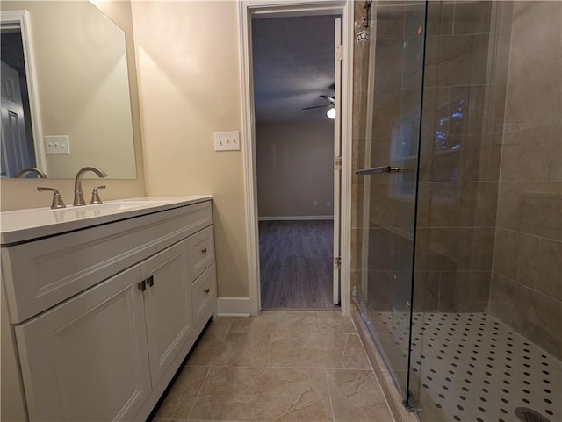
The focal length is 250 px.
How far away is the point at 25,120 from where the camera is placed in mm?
1015

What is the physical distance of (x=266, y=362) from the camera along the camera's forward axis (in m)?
1.31

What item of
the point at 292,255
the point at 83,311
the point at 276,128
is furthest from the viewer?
the point at 276,128

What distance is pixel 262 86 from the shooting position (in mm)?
3613

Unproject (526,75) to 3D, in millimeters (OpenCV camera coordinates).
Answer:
(1336, -741, 1357)

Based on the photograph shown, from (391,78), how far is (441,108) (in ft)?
1.31

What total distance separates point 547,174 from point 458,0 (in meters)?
1.11

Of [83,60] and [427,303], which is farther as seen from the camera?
[427,303]

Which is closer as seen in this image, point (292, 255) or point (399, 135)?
point (399, 135)

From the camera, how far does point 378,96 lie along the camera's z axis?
1531 mm

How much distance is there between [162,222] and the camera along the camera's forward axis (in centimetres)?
109

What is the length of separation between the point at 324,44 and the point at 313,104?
196cm

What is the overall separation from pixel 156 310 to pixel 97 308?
0.32m

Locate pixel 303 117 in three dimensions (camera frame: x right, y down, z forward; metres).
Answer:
(0.47, -1.96, 5.21)

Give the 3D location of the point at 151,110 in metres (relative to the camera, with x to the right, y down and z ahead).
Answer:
(-0.88, -0.68, 1.69)

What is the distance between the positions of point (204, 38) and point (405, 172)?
1.49 meters

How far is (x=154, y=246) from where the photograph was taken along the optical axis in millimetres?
1023

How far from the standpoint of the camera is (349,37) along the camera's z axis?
157cm

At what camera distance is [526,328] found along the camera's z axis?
4.55 ft

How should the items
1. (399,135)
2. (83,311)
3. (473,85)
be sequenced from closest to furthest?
(83,311)
(399,135)
(473,85)

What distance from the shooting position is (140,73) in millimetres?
1666

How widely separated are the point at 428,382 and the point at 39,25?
226 cm

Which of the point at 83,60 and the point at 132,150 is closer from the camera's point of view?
the point at 83,60
